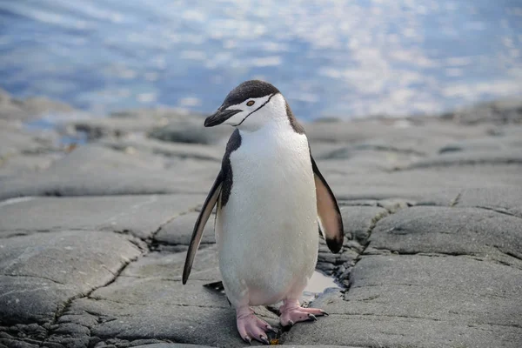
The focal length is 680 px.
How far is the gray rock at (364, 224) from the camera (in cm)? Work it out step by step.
Endpoints: (341, 213), (387, 213)
Real size ~ 27.8 cm
Apparent size = 387 - 341 = 46 px
Distance = focal length * real size / apparent size = 680 * 27.8 / 46 = 411.0 cm
